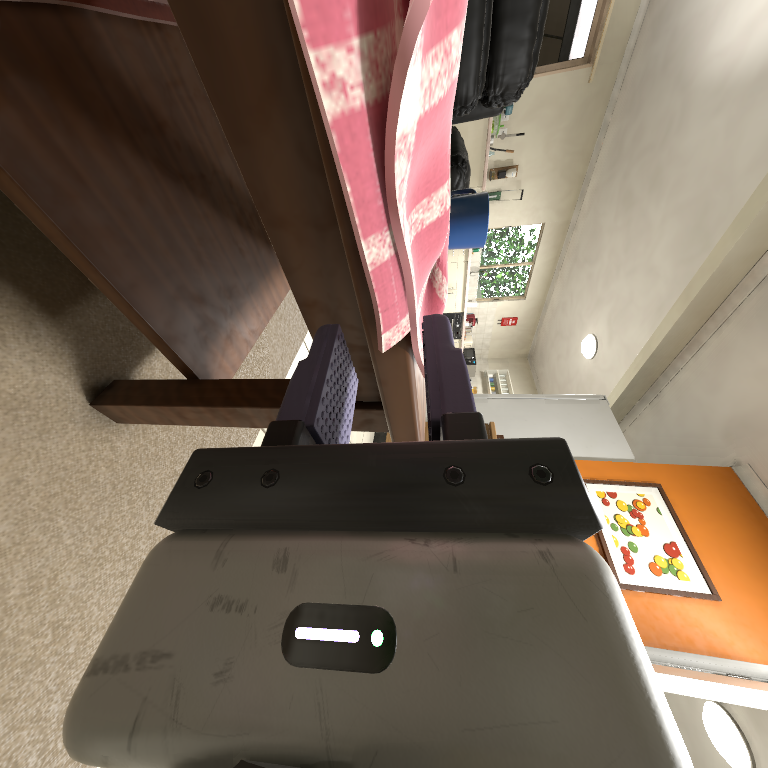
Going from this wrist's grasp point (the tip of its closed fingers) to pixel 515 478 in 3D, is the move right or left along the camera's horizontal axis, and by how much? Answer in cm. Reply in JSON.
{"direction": "right", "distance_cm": 2.6}

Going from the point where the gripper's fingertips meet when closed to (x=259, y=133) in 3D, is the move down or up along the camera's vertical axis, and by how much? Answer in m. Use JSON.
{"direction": "up", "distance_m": 0.109}

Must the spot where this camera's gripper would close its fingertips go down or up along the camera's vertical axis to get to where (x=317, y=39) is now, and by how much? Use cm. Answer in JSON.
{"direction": "up", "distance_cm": 6.8}

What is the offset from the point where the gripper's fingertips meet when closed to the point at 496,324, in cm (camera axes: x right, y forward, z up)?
(224.0, 541.9, 117.1)

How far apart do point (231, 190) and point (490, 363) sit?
6263mm

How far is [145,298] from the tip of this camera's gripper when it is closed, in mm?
314

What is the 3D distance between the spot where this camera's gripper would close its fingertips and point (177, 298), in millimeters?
332

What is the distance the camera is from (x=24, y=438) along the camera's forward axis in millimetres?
305

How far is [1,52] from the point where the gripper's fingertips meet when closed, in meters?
0.360

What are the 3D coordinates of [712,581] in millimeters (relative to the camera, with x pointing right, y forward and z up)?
(1759, 1492, -1058)

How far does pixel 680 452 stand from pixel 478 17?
3.144 meters

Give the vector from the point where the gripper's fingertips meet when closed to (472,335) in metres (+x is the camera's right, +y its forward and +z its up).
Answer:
(1.845, 5.679, 0.997)

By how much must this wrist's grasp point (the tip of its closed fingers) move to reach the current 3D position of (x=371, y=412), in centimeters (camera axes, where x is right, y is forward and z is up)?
(-1.4, 16.1, -4.5)

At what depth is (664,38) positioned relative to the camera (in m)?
2.454

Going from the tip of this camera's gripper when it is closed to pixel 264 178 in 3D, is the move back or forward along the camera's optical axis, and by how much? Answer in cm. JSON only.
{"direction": "forward", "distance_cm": 2.2}

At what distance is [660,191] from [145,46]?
376.8cm

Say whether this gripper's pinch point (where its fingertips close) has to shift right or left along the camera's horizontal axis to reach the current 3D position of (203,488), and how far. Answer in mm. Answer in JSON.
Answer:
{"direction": "left", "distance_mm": 45}

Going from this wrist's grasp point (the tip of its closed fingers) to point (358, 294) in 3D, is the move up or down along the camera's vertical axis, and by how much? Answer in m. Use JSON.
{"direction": "up", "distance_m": 0.035}

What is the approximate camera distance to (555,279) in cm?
470.8

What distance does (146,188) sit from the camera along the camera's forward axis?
0.978 feet
